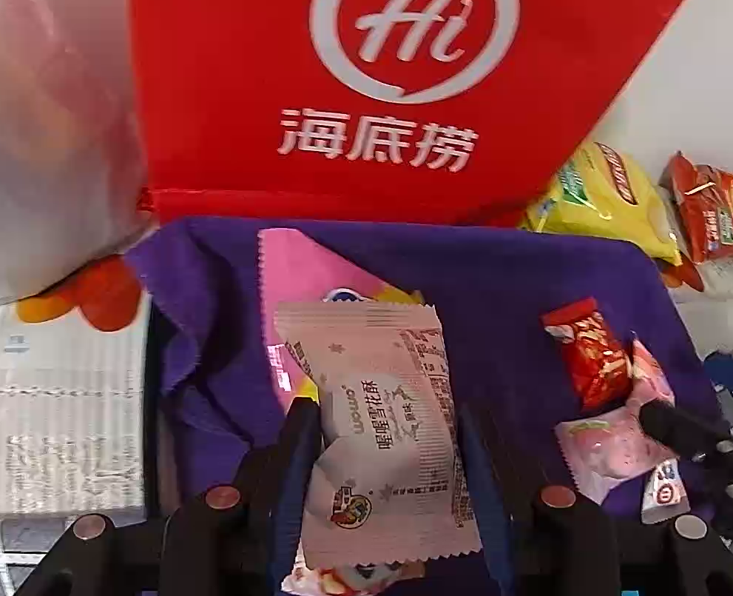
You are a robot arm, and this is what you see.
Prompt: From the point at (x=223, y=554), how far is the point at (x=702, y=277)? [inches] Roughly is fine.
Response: roughly 19 inches

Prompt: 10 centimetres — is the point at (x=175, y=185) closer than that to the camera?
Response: No.

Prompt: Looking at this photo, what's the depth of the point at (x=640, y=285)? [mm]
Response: 296 millimetres, roughly.

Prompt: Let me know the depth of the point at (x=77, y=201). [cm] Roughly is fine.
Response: 19 centimetres, roughly.

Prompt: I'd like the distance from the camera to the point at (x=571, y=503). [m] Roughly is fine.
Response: It's about 0.07 metres away.

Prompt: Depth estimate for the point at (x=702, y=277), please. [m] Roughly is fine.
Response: Its depth is about 0.38 metres.

